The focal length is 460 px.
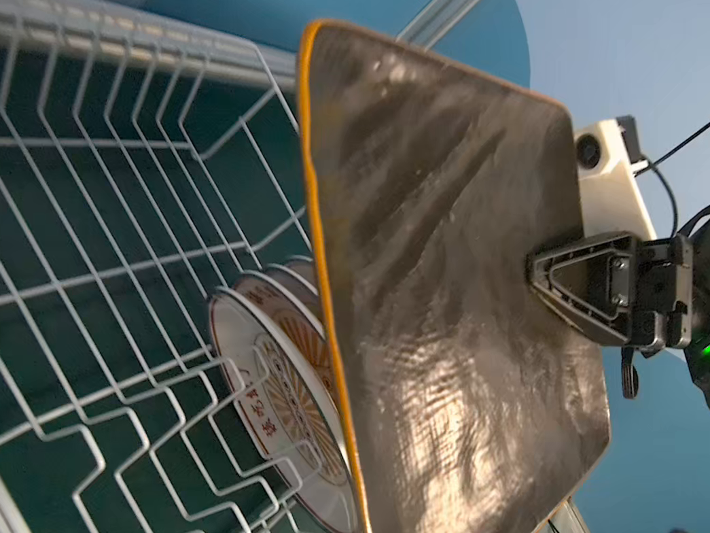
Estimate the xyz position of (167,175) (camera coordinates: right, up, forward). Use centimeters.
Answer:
(-17.0, 7.9, 46.2)

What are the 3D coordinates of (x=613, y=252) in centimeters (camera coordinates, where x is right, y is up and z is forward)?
(15.4, 0.7, 25.1)

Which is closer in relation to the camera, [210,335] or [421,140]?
[421,140]

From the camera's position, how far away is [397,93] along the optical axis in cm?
17.1

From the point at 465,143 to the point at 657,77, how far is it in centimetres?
58.3

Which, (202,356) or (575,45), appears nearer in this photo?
(202,356)

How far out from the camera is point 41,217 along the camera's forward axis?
370mm

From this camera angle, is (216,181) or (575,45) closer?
(216,181)

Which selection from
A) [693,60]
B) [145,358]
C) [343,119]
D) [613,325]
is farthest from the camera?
[693,60]

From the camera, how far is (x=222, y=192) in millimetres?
503

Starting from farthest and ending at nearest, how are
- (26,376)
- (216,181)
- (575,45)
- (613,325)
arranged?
1. (575,45)
2. (216,181)
3. (26,376)
4. (613,325)

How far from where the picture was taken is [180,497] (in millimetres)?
357

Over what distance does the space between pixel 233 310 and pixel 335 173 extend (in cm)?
21.0

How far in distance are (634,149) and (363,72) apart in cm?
20.8

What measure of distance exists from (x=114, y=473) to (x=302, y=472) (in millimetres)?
133

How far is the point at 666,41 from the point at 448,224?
0.618 m

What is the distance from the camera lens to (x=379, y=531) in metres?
0.156

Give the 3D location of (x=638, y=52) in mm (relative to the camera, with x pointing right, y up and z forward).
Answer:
(404, 287, 599)

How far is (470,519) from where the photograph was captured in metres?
0.185

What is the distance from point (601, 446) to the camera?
0.867 ft

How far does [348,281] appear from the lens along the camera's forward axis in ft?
0.516

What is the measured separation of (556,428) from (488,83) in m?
0.174

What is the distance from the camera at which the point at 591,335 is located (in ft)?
0.839
